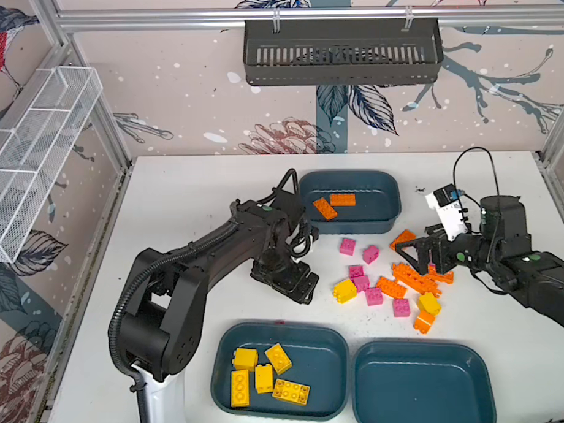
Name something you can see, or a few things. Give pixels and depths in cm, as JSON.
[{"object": "yellow small lego brick", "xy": [430, 303], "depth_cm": 94.2}, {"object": "yellow flat lego brick", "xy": [276, 355], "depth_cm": 87.4}, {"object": "yellow square lego brick", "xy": [346, 292], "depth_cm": 95.8}, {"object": "yellow tall lego brick", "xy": [264, 373], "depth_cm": 83.9}, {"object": "yellow long lego brick", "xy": [240, 379], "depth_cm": 84.9}, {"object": "black hanging wire basket", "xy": [344, 53], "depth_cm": 109.0}]
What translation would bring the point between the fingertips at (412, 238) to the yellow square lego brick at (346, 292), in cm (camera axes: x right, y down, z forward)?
-12.1, 12.3, 8.8
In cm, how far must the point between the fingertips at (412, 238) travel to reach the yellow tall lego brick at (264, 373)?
38.1
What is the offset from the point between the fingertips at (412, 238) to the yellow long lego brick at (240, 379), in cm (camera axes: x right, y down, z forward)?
-33.3, 26.7, -2.0
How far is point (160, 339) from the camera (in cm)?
50.5
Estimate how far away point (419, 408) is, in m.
0.81
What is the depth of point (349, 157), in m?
1.28
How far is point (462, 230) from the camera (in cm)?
78.6
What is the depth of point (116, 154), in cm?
124.6
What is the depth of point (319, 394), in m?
0.83
